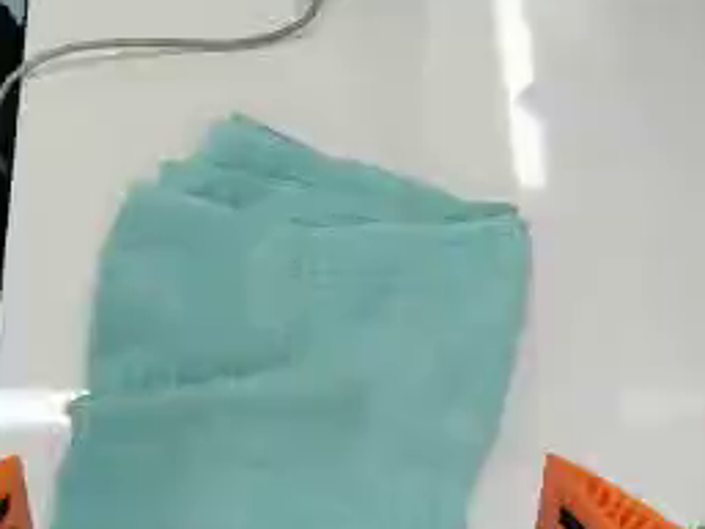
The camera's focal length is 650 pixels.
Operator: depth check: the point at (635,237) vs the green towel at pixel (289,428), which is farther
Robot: point at (635,237)
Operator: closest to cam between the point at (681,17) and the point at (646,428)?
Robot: point at (646,428)
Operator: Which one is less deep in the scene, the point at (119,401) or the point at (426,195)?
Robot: point at (119,401)
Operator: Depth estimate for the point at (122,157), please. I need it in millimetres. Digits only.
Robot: 324
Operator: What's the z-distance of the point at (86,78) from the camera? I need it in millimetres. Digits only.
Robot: 337
